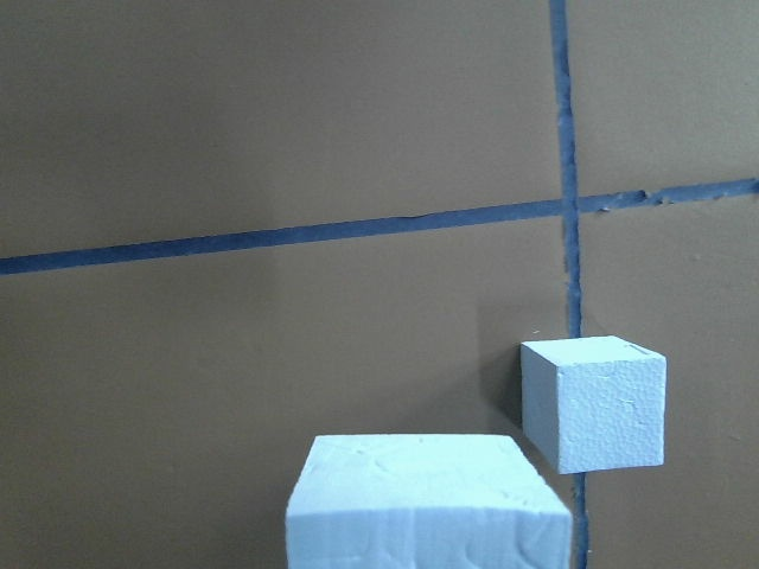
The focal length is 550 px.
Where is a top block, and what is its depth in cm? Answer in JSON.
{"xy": [591, 390], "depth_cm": 29.0}
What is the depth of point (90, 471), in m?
0.340
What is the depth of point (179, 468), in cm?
34.3
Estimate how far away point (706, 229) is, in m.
0.346
